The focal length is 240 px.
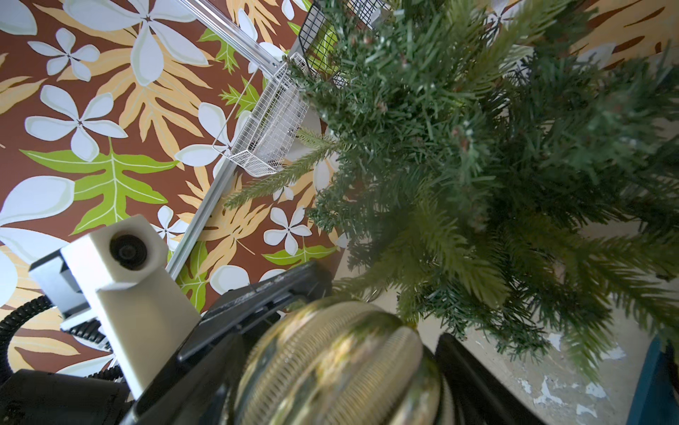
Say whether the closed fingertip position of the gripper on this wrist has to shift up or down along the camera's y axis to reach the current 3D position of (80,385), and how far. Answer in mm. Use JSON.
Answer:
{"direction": "down", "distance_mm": 46}

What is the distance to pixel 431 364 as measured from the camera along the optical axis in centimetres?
6.8

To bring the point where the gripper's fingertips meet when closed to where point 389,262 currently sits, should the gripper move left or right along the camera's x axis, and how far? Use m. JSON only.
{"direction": "right", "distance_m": 0.032}

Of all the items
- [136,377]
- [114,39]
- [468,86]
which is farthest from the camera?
[114,39]

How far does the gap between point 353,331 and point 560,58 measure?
195 mm

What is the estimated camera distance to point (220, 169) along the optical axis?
621 millimetres

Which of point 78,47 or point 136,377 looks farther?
point 78,47

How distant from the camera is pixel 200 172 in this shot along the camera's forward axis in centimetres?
60.6

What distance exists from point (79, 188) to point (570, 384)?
0.86m

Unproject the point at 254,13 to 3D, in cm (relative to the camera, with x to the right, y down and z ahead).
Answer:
(-20.2, -44.4, 57.1)

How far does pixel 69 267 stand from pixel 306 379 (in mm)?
136

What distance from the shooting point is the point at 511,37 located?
0.400ft

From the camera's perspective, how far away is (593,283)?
155 millimetres

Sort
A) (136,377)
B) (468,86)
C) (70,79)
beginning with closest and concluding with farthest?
(136,377), (468,86), (70,79)

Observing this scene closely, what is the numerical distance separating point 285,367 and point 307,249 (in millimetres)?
703

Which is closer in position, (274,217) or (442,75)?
(442,75)

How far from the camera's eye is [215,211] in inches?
24.52

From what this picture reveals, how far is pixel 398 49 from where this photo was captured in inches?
4.30

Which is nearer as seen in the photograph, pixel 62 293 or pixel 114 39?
pixel 62 293

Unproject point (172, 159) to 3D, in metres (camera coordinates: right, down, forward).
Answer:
(-0.402, -0.119, 0.576)

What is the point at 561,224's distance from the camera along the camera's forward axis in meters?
0.19

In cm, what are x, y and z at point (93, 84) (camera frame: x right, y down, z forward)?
(-52.4, -25.4, 50.8)

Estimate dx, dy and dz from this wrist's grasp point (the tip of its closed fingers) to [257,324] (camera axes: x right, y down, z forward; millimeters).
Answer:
(-42, 3, 26)

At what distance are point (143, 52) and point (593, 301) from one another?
2.739 ft

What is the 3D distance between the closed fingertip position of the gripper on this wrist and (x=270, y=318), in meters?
0.05

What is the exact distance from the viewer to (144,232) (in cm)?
13.5

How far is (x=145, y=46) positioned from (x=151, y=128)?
0.576 feet
